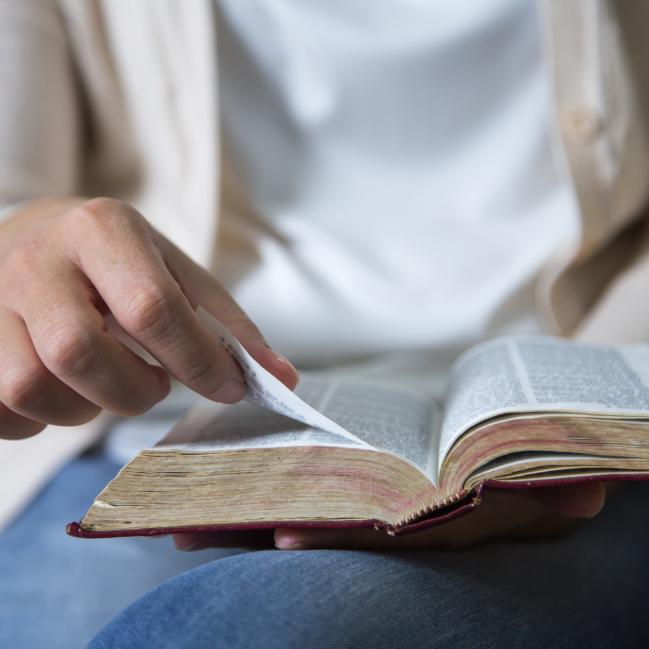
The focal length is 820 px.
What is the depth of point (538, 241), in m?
0.442
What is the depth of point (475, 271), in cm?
43.4
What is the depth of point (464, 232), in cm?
44.3
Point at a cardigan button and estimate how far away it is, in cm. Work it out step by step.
Position in the image: (581, 125)
Edge pixels: (561, 122), (601, 128)
Span in pixels = √((601 - 561)² + (128 - 122)²) = 40 px
Actual span ≈ 2.0 cm
Distance = focal length × actual span / span in pixels = 820 × 2.0 / 40 = 41.0 cm
